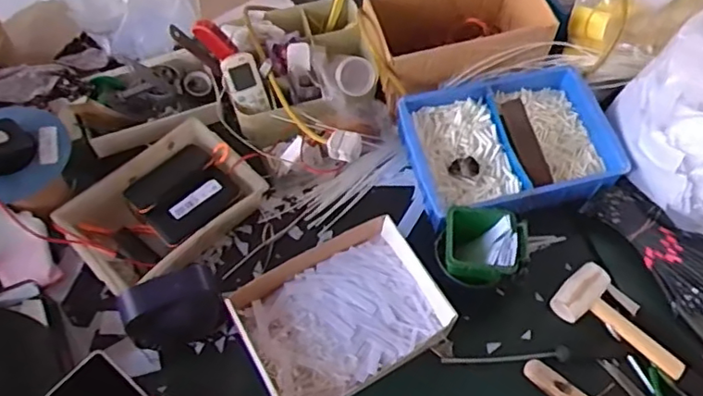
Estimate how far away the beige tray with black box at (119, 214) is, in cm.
82.0
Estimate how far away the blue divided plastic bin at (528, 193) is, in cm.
86.2
